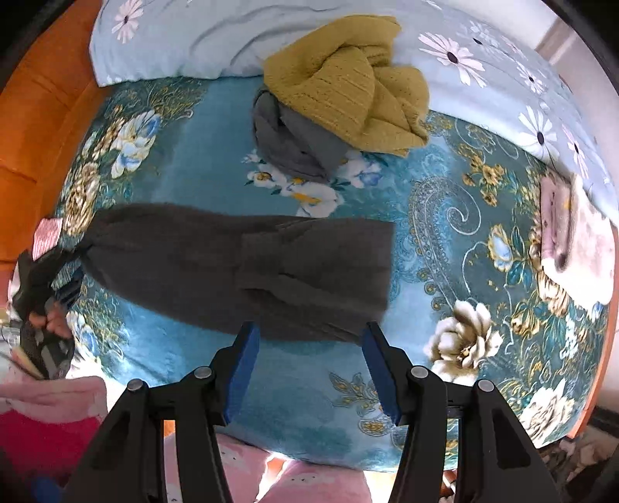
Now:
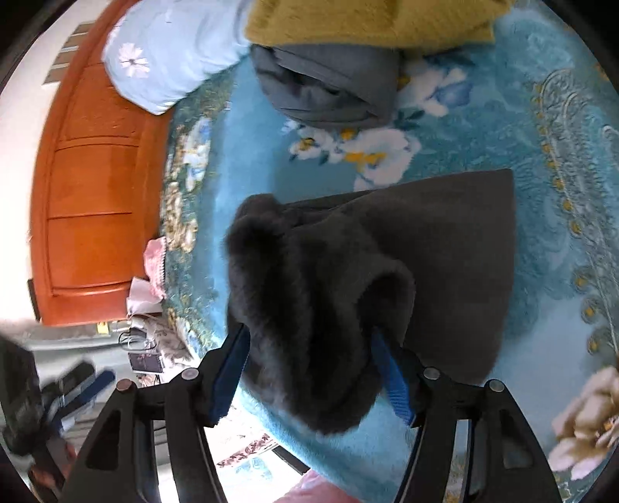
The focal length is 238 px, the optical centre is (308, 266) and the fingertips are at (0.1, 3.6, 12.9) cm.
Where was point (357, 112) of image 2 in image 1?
[312, 170]
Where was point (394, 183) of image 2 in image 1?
[324, 217]
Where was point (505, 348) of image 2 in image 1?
[385, 309]
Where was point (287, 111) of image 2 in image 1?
[270, 150]
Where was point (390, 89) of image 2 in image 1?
[337, 164]
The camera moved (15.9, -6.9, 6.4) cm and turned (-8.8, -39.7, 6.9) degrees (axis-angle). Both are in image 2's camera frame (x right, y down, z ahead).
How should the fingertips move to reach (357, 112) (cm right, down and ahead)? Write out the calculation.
Match in image 1: (312, 170)
Lens distortion: too large to triangulate
Depth by eye ≈ 19.2 cm
Right of the camera ≈ 4.7 cm
Down from the camera ≈ -15.0 cm
Offset = (right, down, depth) - fingertips = (4.7, -15.0, 19.2) - (0.1, 3.6, 12.9) = (4.6, -18.6, 6.3) cm
If I closed now, would that point be between the fingertips? no
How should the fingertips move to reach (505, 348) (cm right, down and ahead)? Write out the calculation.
Match in image 1: (385, 309)
Lens distortion: too large to triangulate
Depth by eye ≈ 12.6 cm
Right of the camera ≈ 15.0 cm
Down from the camera ≈ 6.3 cm
Offset = (right, down, depth) - fingertips = (15.0, 6.3, 12.6) - (0.1, 3.6, 12.9) = (14.9, 2.7, -0.3) cm
If I closed now, would that point be between the fingertips? no
